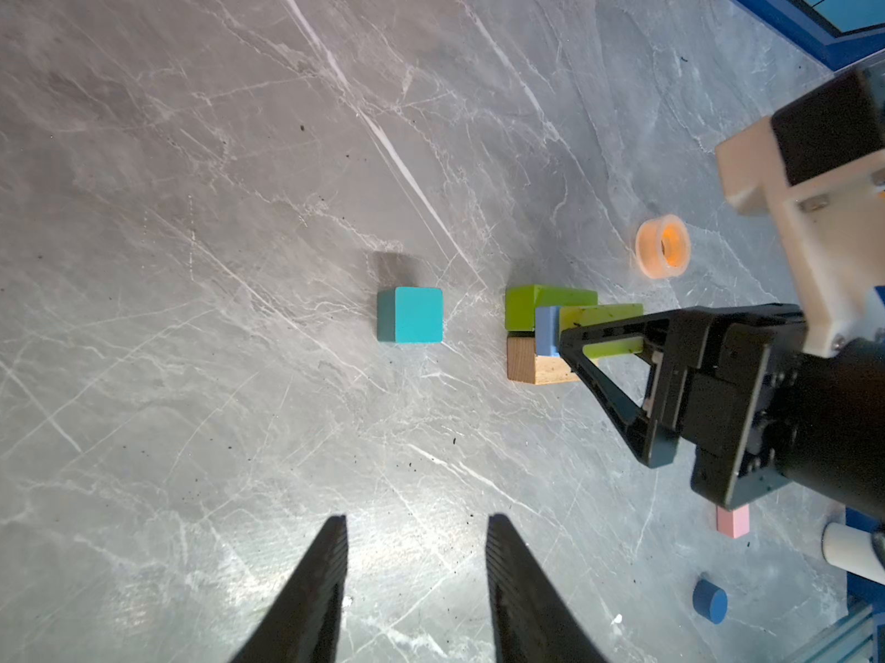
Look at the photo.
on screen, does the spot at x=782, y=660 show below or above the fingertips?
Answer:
below
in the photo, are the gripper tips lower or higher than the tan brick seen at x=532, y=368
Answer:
lower
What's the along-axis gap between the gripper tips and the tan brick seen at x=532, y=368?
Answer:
148 mm
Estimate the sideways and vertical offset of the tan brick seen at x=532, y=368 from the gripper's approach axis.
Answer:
79 mm to the right; 48 mm down
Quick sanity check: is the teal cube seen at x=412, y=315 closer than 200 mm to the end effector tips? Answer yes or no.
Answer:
yes
